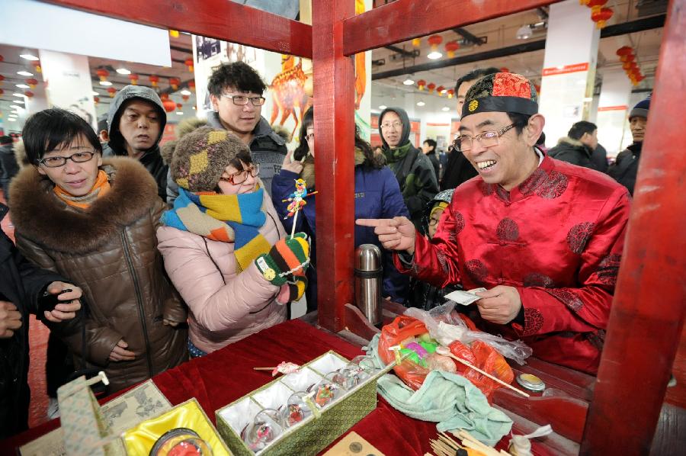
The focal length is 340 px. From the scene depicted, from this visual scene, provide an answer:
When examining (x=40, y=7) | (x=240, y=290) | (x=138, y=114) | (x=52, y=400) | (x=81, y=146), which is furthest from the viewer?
(x=138, y=114)

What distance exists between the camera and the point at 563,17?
624 cm

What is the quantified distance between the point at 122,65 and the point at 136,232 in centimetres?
1092

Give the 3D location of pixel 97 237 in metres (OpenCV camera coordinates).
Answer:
(-1.07, 0.04, 1.51)

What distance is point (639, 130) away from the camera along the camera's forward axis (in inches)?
134

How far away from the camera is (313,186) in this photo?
7.34 feet

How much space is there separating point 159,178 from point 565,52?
7053mm

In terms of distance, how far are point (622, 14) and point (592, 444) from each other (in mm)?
10206

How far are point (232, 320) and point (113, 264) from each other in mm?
697

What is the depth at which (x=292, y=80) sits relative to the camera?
14.3ft

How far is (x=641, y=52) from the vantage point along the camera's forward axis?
10.4 meters

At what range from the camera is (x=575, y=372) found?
112 cm

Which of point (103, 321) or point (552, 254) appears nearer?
point (552, 254)

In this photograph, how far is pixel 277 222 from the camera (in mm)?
1814

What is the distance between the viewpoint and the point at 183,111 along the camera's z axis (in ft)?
71.4

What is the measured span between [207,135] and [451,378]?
4.51 ft

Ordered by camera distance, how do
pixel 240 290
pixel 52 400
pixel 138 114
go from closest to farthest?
pixel 240 290
pixel 52 400
pixel 138 114

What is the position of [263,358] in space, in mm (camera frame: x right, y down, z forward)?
(-283, 465, 1227)

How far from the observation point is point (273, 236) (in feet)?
5.63

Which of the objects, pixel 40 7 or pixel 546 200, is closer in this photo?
pixel 40 7

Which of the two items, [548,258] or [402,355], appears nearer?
[402,355]

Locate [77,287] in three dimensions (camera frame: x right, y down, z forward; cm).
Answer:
(-110, 24, 143)

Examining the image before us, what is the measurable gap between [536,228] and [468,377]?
68 cm
